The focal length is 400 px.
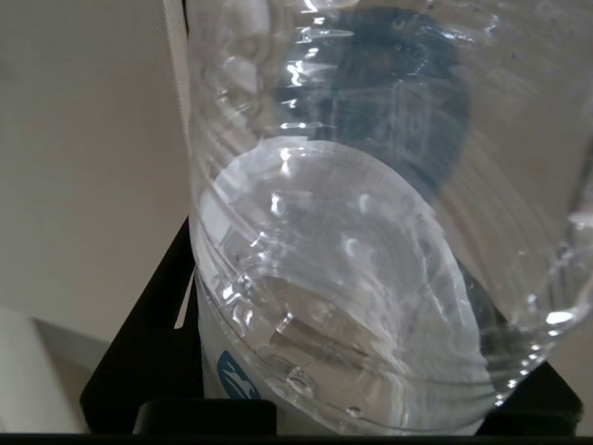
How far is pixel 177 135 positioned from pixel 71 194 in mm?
123

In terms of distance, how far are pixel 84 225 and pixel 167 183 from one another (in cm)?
10.3

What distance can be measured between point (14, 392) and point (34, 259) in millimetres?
510

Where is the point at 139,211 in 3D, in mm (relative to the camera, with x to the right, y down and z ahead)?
(-113, -8, 282)

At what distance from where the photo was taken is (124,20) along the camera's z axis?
21.8 cm

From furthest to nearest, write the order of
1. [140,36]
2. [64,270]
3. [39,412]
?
[39,412], [64,270], [140,36]

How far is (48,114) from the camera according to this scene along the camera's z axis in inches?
10.70

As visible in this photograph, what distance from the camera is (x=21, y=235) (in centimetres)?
35.3

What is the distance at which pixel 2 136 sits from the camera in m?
0.302

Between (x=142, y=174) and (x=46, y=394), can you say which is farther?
(x=46, y=394)

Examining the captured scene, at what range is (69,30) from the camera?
23.4 centimetres

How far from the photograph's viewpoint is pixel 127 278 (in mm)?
323

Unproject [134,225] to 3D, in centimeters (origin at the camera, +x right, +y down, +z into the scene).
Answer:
(-12.1, 0.2, 29.1)

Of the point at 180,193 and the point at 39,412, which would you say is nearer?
the point at 180,193

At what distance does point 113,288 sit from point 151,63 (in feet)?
0.653

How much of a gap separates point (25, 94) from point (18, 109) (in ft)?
0.052

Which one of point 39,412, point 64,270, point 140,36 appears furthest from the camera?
point 39,412

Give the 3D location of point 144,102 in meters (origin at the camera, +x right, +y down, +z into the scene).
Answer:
(-0.092, -0.073, 0.238)

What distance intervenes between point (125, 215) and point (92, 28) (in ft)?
0.409

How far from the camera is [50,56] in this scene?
248 mm

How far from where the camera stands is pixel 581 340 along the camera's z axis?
0.653 ft

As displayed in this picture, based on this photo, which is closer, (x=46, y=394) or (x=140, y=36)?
(x=140, y=36)

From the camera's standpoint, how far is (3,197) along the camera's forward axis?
337 millimetres
